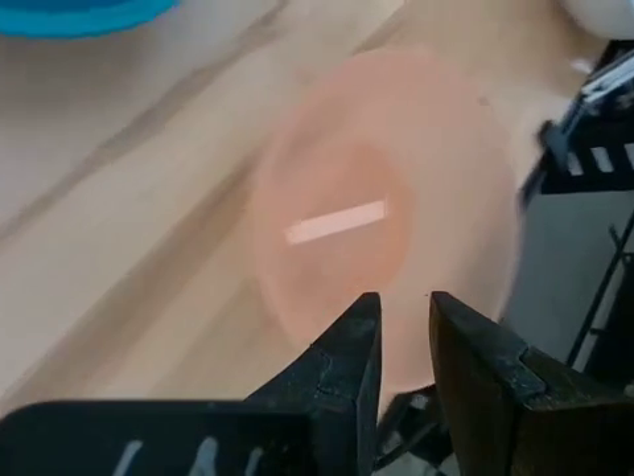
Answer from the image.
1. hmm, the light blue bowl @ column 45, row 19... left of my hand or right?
left
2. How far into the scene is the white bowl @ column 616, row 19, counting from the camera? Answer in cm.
37
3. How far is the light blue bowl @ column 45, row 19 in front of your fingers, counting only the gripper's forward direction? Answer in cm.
4
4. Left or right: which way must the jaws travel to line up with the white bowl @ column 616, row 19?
right
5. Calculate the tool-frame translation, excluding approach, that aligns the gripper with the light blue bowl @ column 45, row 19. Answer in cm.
left by 11, up by 7
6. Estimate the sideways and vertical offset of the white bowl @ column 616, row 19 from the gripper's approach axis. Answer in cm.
right by 21, up by 11
